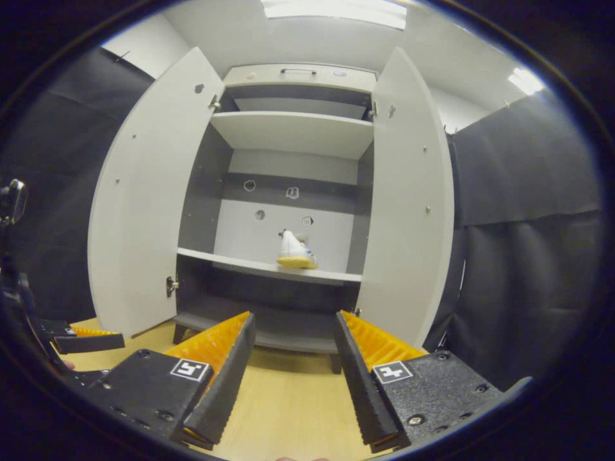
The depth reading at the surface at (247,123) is 542 mm.
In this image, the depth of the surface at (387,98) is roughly 369 mm.
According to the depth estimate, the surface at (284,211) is 739 mm from the camera.
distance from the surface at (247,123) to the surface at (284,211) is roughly 375 mm
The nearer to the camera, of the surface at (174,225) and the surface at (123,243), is the surface at (123,243).
